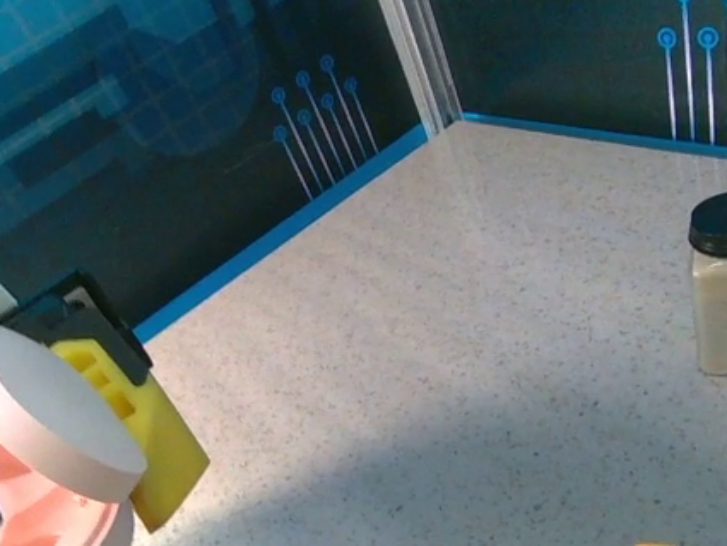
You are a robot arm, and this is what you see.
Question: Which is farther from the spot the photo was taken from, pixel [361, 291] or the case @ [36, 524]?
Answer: Pixel [361, 291].

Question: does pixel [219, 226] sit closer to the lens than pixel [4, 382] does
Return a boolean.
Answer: False

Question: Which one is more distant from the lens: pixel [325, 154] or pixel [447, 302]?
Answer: Pixel [325, 154].

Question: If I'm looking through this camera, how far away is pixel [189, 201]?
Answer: 77.1 cm.

